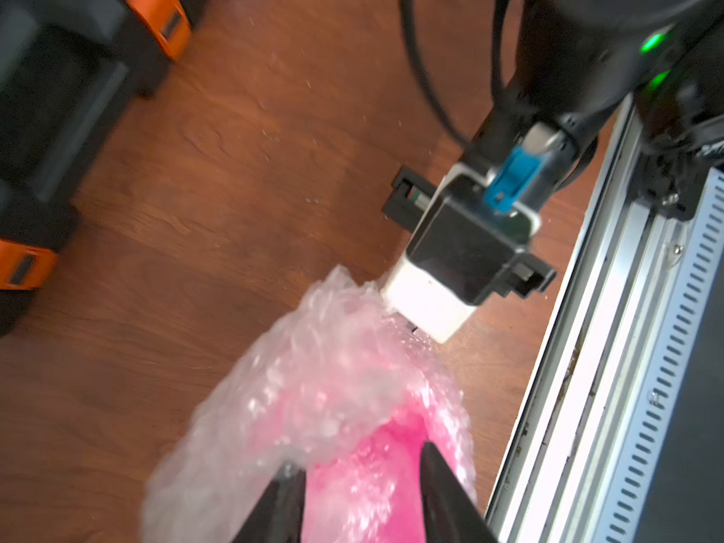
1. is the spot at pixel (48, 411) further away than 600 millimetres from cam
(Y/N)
N
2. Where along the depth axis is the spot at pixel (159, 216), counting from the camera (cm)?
about 28.6 centimetres
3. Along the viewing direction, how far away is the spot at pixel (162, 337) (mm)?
about 277 millimetres
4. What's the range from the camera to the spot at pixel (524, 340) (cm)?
about 30.1 centimetres
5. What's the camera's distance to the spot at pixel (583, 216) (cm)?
about 31.3 centimetres
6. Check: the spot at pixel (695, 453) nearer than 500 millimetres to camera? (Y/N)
Y
